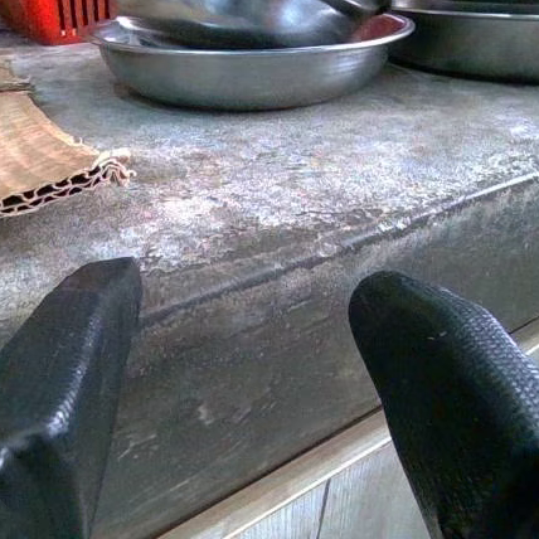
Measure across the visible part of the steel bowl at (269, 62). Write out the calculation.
Physical size: about 12.6 cm
Opposite edges: (108, 67), (386, 60)
Size in the image = sqrt((386 - 108)^2 + (67 - 60)^2) = 278 px
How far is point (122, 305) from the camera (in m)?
0.10
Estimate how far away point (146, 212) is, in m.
0.14
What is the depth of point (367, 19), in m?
0.23
